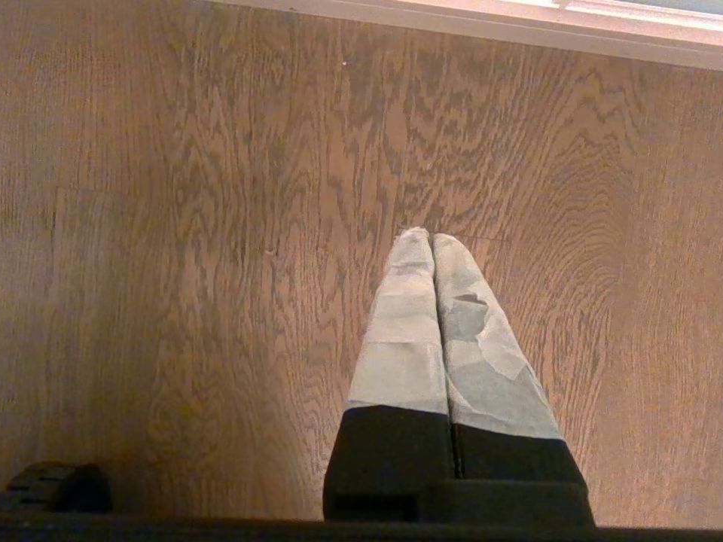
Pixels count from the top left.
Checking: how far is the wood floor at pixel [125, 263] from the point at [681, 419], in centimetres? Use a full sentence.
The estimated distance from the point at [681, 419] to the wood floor at pixel [125, 263] is 72.4 cm.
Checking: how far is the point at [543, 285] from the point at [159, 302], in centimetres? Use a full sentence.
The estimated distance from the point at [159, 302] to the point at [543, 285] is 47.0 cm.
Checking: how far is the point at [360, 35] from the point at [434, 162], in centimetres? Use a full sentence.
The estimated distance from the point at [434, 162] to the point at [360, 35] is 17.1 cm.
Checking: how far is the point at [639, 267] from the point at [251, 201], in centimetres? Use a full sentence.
The estimated distance from the point at [251, 201] to the point at [639, 267] is 48.2 cm.
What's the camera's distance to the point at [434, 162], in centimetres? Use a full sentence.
The point at [434, 162] appears at a camera distance of 57.3 cm.
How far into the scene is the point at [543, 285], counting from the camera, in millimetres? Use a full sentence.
The estimated depth of the point at [543, 285] from the camera is 584 mm.
